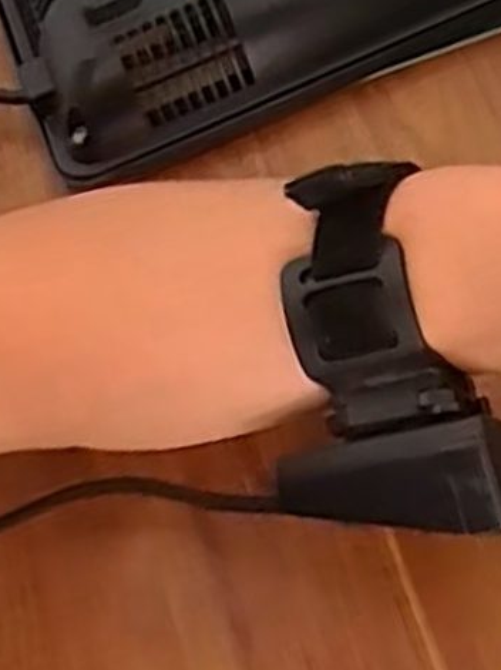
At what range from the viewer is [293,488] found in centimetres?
31.8

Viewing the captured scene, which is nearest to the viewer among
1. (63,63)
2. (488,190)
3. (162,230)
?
(488,190)

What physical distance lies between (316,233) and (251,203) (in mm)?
30

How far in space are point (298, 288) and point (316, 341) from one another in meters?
0.015

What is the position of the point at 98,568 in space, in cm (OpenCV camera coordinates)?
(-5.2, 7.9, 39.1)

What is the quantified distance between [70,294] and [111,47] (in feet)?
0.479

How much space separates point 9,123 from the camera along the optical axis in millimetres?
476

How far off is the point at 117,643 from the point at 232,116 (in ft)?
0.668

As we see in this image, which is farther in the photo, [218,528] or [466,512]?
[218,528]

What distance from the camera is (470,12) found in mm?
435

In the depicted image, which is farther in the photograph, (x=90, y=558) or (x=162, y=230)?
(x=90, y=558)

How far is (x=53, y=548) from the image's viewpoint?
0.398 metres

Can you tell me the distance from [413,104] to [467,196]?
184 mm

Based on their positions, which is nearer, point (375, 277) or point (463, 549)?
point (375, 277)

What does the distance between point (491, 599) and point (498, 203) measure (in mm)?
155

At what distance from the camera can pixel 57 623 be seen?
38.5 cm

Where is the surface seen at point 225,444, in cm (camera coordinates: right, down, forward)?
(-0.8, 3.4, 35.5)

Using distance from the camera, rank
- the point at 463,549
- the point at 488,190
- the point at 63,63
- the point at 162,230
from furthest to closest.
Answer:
the point at 63,63 > the point at 463,549 > the point at 162,230 > the point at 488,190

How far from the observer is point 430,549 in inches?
14.51

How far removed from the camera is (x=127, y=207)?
13.05 inches

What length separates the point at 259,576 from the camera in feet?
1.245

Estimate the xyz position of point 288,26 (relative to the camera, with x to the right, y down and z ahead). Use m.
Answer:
(0.016, -0.132, 0.435)

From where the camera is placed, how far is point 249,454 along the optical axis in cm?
35.4
